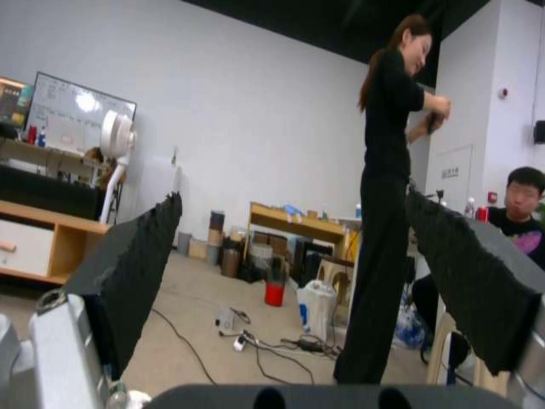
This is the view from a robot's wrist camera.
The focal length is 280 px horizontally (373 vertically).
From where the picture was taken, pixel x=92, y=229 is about 1.52m away.
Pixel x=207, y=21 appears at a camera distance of 4.91m.
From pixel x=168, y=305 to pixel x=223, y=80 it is 3.60m.
